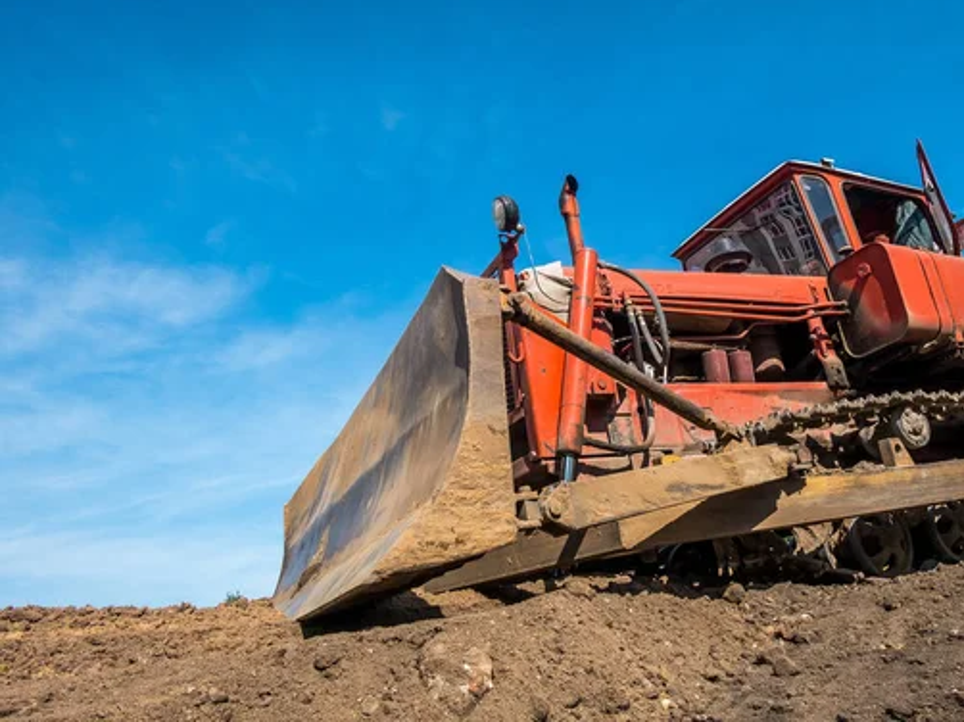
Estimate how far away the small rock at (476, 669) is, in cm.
288.4
